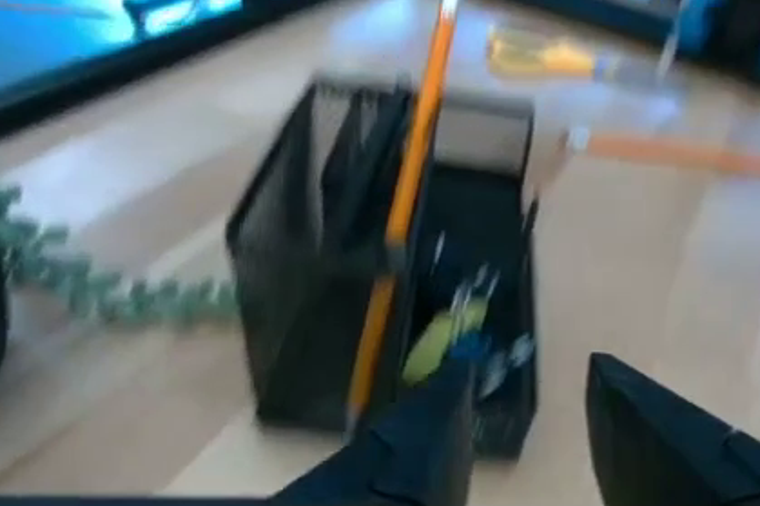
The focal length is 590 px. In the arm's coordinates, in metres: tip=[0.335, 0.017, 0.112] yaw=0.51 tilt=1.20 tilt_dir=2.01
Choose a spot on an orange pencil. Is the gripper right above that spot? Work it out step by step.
Orange pencil: pixel (421, 116)
Where the gripper would land: below the picture
Offset right in the picture ≈ -0.024 m
Offset up in the picture ≈ 0.136 m
Picture right, in the arm's axes = (cos(yaw), sin(yaw)) = (cos(0.51), sin(0.51)) = (0.873, 0.488)
Picture up, in the arm's axes = (-sin(yaw), cos(yaw)) = (-0.488, 0.873)
Move = offset right × picture right + offset up × picture up = -0.024 × (0.873, 0.488) + 0.136 × (-0.488, 0.873) = (-0.087, 0.107) m
New position = tip + move = (0.335, 0.017) + (-0.087, 0.107) = (0.248, 0.124) m
Length of the move = √((-0.087)² + 0.107²) = 0.138 m
Lined up (within 0.02 m)? 0.138 ≥ 0.02, so no
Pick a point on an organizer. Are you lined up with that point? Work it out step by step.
Organizer: pixel (385, 262)
Where the gripper would land: below the picture
Offset right in the picture ≈ -0.029 m
Offset up in the picture ≈ 0.068 m
Picture right, in the arm's axes = (cos(yaw), sin(yaw)) = (cos(0.51), sin(0.51)) = (0.873, 0.488)
Picture up, in the arm's axes = (-sin(yaw), cos(yaw)) = (-0.488, 0.873)
Move = offset right × picture right + offset up × picture up = -0.029 × (0.873, 0.488) + 0.068 × (-0.488, 0.873) = (-0.059, 0.045) m
New position = tip + move = (0.335, 0.017) + (-0.059, 0.045) = (0.276, 0.062) m
Length of the move = √((-0.059)² + 0.045²) = 0.074 m
Lined up (within 0.02 m)? 0.074 ≥ 0.02, so no
